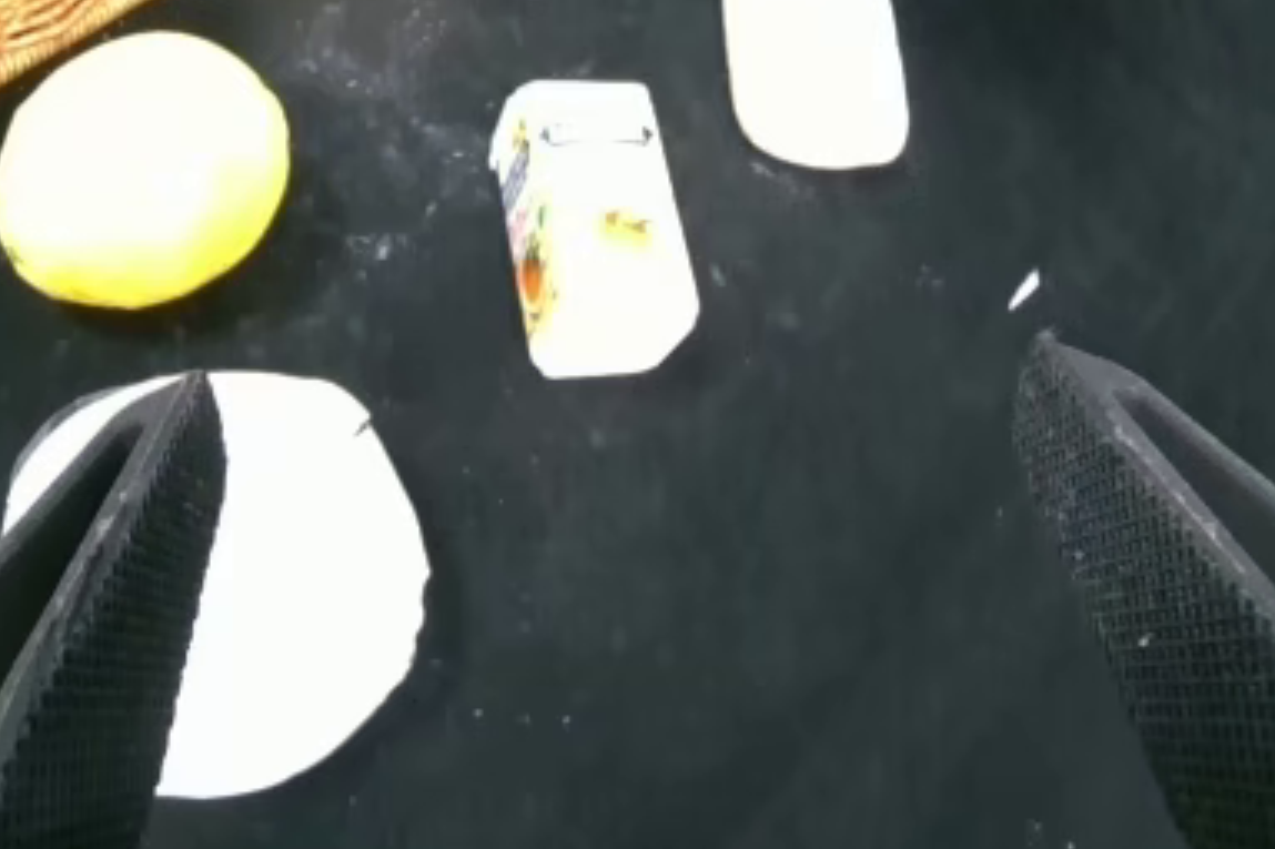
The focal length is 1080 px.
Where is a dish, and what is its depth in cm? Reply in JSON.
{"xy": [304, 584], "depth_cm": 26.5}
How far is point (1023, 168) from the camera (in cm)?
41.0
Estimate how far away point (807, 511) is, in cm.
33.6
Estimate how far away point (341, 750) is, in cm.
27.6
